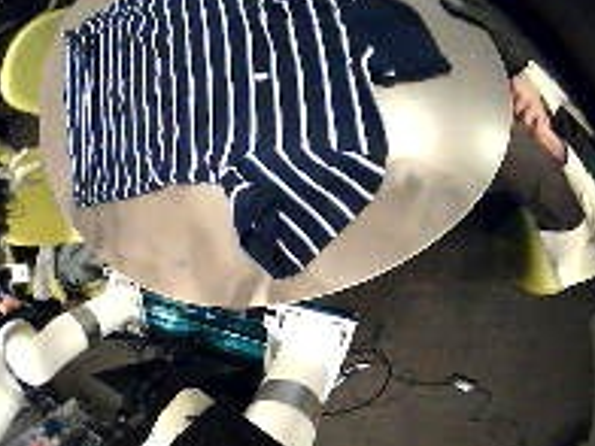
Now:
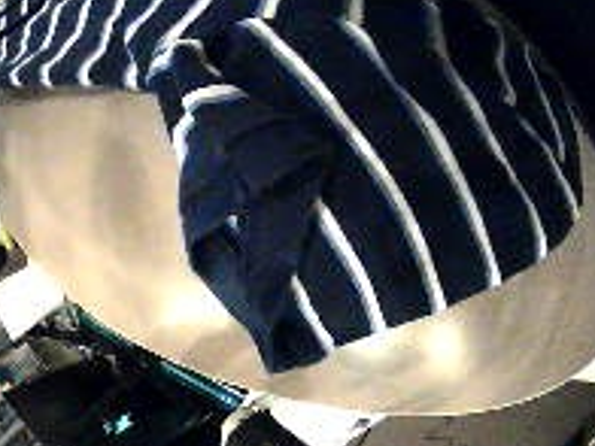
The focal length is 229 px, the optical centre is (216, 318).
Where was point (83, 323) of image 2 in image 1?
[151, 324]
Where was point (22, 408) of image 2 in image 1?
[109, 381]
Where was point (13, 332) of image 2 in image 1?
[105, 329]
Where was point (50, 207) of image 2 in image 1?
[147, 236]
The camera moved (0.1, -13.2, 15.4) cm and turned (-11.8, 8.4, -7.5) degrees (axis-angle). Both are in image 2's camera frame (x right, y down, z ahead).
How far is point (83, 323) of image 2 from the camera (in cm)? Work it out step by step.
In image 1: (151, 324)
Lens distortion: too large to triangulate
Depth ~ 39.6 cm
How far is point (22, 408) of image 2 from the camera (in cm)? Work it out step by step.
In image 1: (109, 381)
Lens distortion: too large to triangulate
Depth ~ 27.7 cm
